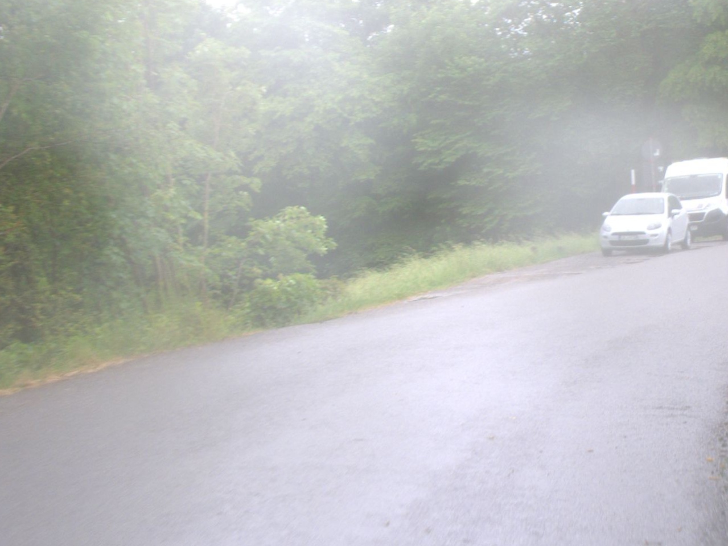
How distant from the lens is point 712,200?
183ft

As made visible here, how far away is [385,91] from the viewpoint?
78.7 m

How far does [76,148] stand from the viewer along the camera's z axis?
29.0 m

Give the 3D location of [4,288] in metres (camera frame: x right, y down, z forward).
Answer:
(-4.92, 0.21, 26.74)

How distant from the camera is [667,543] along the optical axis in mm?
9486

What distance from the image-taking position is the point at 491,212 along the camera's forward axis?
77.7 metres

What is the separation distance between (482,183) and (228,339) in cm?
5723

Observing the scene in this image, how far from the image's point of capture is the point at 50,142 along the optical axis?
1139 inches

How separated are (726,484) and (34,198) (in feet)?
57.1

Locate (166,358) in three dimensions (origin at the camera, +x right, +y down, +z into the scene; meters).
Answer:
(-1.96, 0.84, 19.37)

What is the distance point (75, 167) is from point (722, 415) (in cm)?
1588

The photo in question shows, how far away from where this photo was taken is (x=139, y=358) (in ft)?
62.8

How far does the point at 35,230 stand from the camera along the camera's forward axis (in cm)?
2689

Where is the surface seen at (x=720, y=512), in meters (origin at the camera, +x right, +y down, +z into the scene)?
(1.91, 1.27, 10.42)

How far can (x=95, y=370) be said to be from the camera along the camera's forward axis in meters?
18.0

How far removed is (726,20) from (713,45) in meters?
3.01
